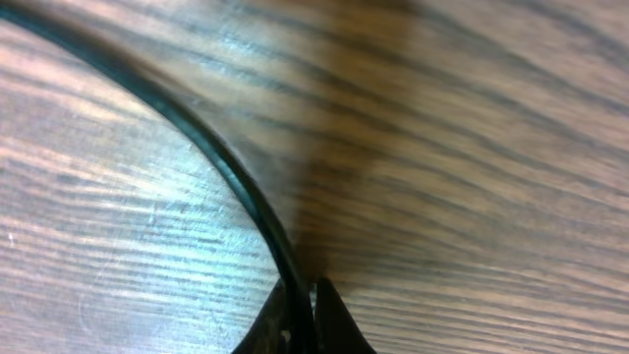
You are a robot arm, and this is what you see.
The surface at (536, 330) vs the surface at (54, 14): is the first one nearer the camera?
no
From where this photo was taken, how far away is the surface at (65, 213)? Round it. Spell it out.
nine centimetres
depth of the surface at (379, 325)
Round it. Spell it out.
eleven centimetres
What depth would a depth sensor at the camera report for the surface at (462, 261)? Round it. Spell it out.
nine centimetres
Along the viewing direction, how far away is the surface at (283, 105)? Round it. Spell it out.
seven centimetres
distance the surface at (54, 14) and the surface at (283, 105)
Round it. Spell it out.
five centimetres
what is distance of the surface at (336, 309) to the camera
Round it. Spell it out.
seven centimetres
